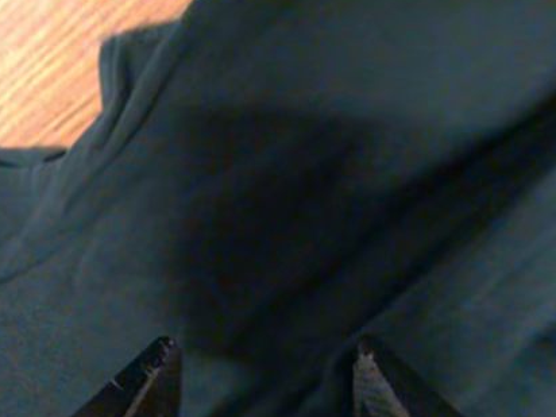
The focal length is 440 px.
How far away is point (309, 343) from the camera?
0.14 m

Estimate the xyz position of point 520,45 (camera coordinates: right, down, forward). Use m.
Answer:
(0.069, -0.047, 0.126)

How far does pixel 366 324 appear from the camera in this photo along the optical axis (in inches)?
5.16

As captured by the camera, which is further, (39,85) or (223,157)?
(39,85)

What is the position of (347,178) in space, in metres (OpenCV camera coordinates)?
(0.021, -0.009, 0.134)

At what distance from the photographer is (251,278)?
0.457 feet

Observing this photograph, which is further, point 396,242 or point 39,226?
point 39,226

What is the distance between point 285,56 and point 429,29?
0.04 metres

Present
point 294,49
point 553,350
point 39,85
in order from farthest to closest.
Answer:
point 39,85 → point 294,49 → point 553,350

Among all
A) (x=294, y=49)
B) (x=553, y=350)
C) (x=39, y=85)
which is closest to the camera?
(x=553, y=350)

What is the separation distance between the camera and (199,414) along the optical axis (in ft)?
0.46

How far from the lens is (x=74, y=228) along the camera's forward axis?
156mm

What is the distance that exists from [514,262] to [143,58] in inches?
5.36

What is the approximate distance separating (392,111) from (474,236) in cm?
4.3

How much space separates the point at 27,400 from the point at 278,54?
154 mm

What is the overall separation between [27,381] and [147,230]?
0.248ft

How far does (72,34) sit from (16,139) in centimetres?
4.8

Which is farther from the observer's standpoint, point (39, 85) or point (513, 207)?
point (39, 85)

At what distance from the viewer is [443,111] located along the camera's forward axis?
0.13 meters

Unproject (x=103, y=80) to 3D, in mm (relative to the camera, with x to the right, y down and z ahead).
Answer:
(-66, -48, 160)

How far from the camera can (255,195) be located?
0.462 feet

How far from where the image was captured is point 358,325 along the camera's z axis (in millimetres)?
132

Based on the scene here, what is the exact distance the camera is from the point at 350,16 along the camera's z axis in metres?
0.14
